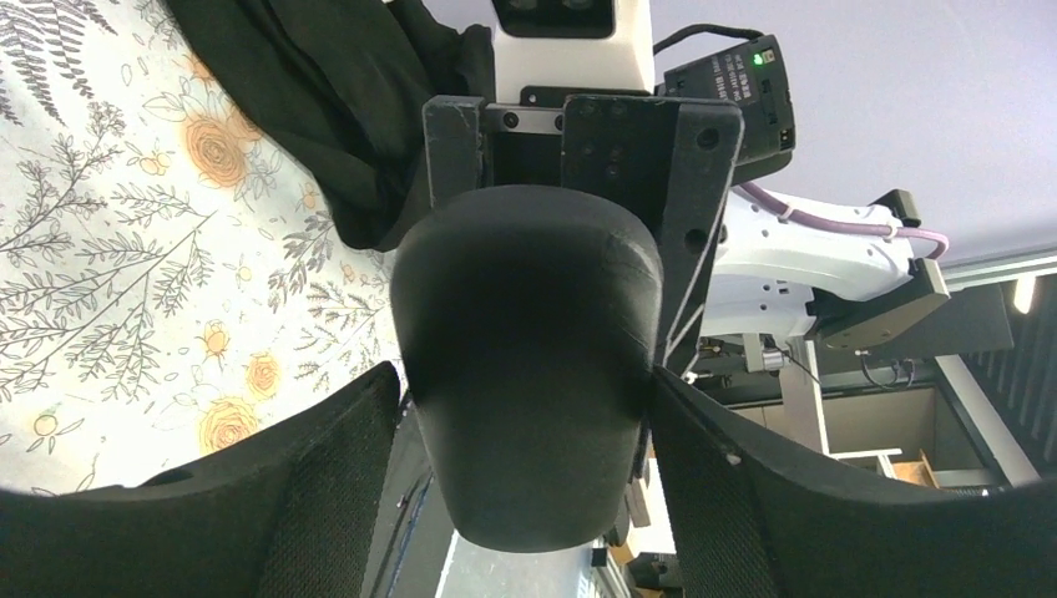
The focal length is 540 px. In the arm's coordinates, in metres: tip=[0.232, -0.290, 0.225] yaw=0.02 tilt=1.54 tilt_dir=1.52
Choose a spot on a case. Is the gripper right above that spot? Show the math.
Case: at (524, 249)
Going straight down, the gripper lands at: (44, 470)
Offset right in the image ≈ -0.047 m, ignoring height (the point only appears right of the landing spot because of the viewpoint)
Offset up in the image ≈ -0.001 m
Image right, in the arm's axes = (cos(yaw), sin(yaw)) = (cos(0.02), sin(0.02)) = (1.000, 0.020)
Image up, in the arm's axes = (-sin(yaw), cos(yaw)) = (-0.020, 1.000)
Move = offset right × image right + offset up × image up = -0.047 × (1.000, 0.020) + (-0.001) × (-0.020, 1.000) = (-0.047, -0.002) m
Target = tip + move = (0.232, -0.290) + (-0.047, -0.002) = (0.185, -0.292) m
Length of the move = √((-0.047)² + (-0.002)²) = 0.047 m
Lined up (within 0.02 m)? 0.047 ≥ 0.02, so no
